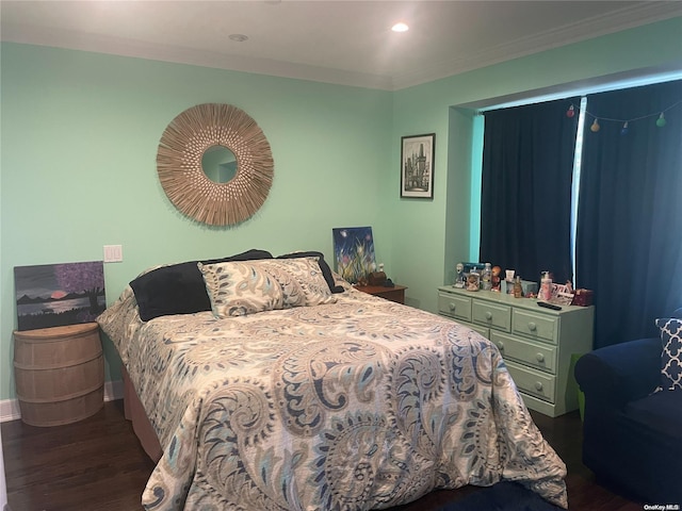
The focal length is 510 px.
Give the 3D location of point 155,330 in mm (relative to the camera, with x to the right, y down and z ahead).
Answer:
(-997, 403, 2746)

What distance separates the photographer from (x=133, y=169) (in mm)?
3447

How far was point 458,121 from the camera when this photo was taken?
4.05 meters

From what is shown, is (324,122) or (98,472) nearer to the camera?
(98,472)

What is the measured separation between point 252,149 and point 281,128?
315 millimetres

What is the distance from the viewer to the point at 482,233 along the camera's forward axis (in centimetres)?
416

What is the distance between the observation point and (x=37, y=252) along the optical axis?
3.19 m

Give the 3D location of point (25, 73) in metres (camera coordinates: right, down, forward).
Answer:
(-1.89, -1.09, 3.07)

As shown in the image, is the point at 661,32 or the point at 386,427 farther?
the point at 661,32

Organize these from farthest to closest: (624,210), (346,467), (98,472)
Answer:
(624,210), (98,472), (346,467)

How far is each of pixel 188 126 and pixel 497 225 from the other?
2431mm

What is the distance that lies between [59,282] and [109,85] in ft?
4.28

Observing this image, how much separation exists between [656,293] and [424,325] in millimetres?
1518

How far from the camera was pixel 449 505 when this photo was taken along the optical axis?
2332mm

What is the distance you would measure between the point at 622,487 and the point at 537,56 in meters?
2.54

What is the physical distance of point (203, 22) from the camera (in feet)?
9.78

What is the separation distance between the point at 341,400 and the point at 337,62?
8.80ft

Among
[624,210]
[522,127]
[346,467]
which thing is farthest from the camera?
[522,127]

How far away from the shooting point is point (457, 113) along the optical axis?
4.03 metres

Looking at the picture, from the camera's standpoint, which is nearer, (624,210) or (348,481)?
(348,481)

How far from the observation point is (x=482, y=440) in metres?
2.46

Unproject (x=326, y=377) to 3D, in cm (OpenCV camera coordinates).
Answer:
(-6, 51, 212)

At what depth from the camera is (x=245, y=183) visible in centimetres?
384
